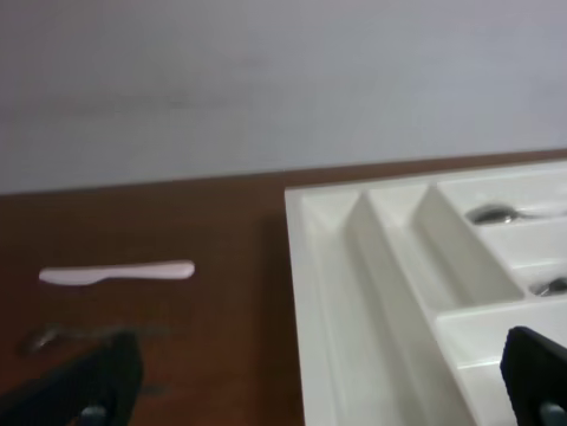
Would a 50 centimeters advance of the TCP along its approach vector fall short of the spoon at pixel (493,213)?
no
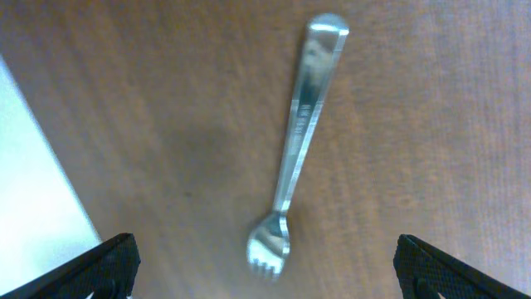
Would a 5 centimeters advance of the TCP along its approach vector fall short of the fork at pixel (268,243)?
yes
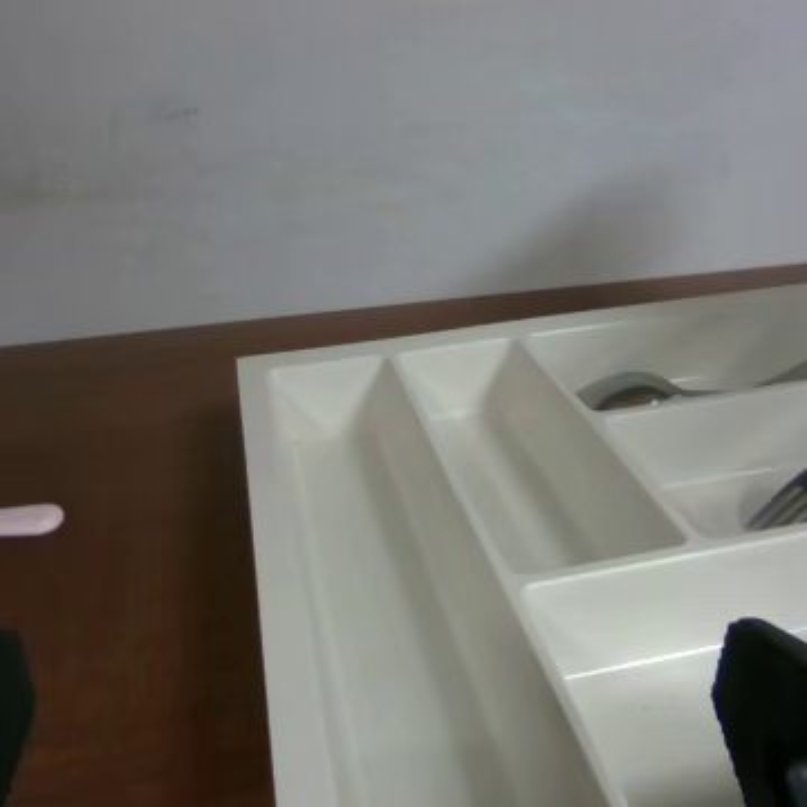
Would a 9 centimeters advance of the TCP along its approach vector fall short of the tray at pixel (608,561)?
yes
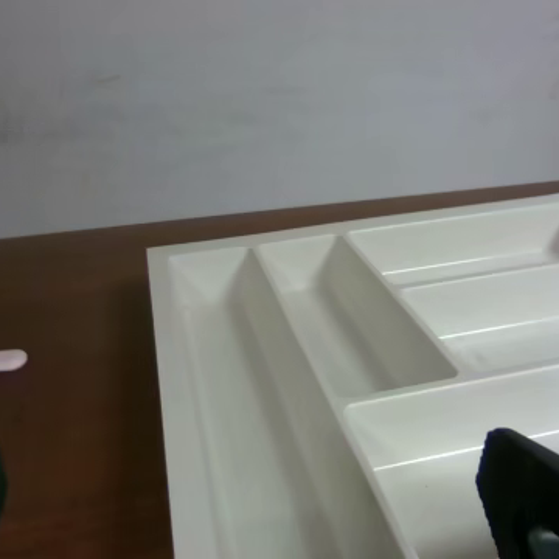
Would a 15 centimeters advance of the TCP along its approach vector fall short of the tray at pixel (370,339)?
yes
